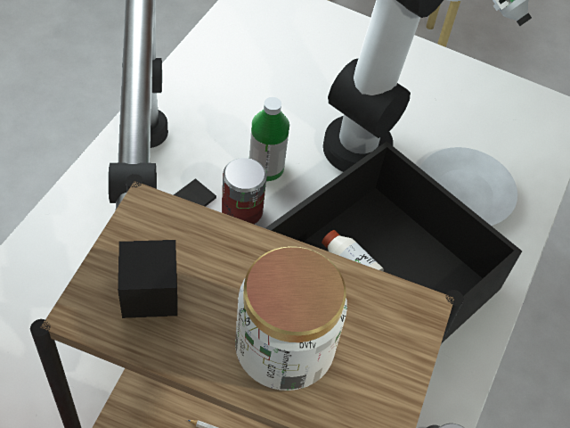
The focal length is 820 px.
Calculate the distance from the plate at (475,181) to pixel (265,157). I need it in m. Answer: roughly 0.41 m
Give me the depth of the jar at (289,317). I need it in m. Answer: roughly 0.59 m
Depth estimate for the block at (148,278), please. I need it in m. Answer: roughly 0.66 m
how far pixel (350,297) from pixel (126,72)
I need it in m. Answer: roughly 0.70 m
